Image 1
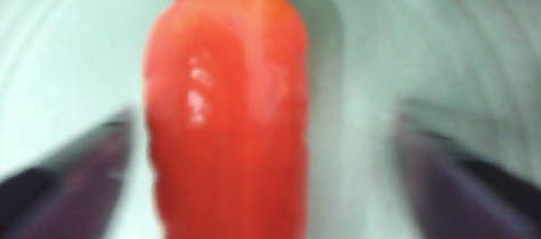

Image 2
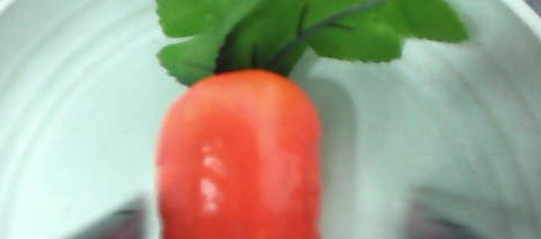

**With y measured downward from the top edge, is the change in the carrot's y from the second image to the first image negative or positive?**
negative

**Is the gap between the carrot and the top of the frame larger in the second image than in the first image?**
yes

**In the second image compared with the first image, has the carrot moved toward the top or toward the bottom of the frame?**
toward the bottom

